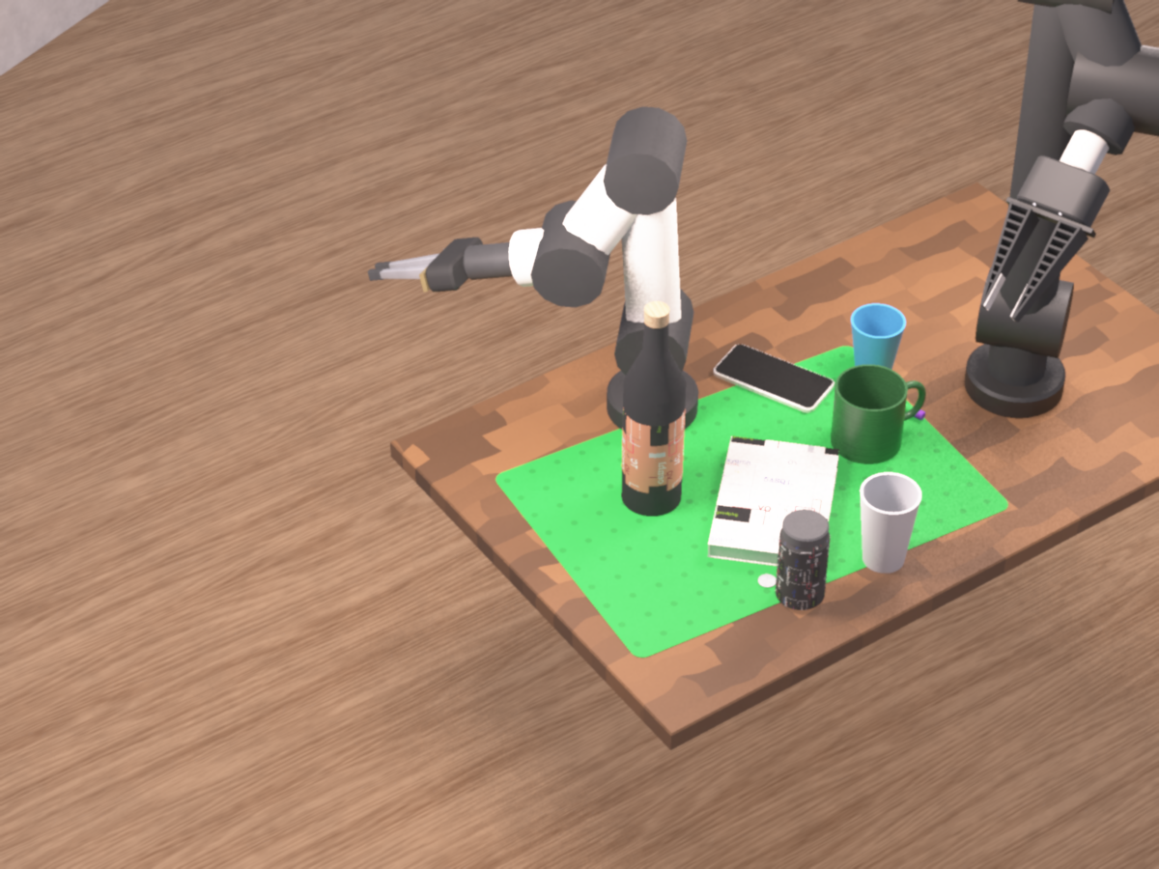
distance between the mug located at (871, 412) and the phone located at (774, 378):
0.7 ft
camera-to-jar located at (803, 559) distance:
10.0 ft
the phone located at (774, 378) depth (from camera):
11.2 ft
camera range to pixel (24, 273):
15.4 ft
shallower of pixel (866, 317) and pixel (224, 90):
pixel (866, 317)
